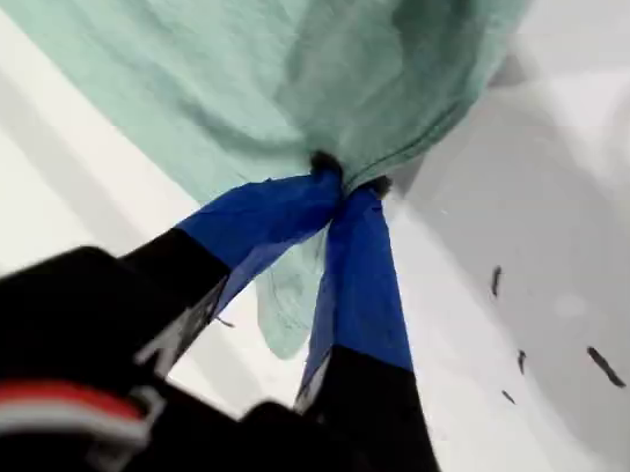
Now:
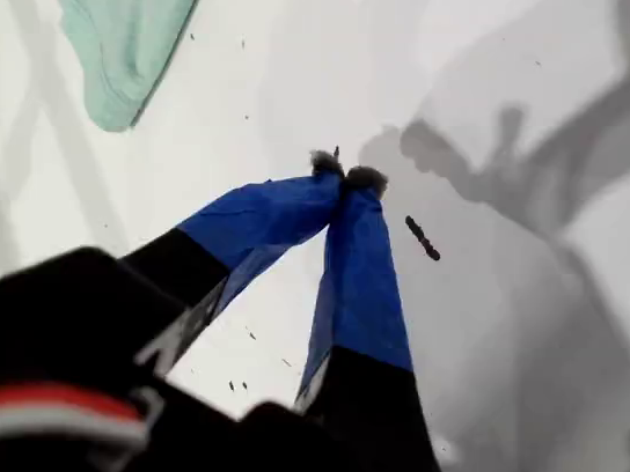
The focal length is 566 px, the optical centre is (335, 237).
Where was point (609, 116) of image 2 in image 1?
out of view
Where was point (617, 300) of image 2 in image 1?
out of view
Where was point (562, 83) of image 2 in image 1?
out of view
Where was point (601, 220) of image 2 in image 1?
out of view
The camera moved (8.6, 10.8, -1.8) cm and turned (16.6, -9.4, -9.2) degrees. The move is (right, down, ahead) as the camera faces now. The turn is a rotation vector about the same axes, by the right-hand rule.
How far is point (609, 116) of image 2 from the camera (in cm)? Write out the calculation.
In image 1: out of view, so can't triangulate
Estimated depth ≈ 15.3 cm
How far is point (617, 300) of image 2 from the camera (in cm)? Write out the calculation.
In image 1: out of view, so can't triangulate
Estimated depth ≈ 15.7 cm
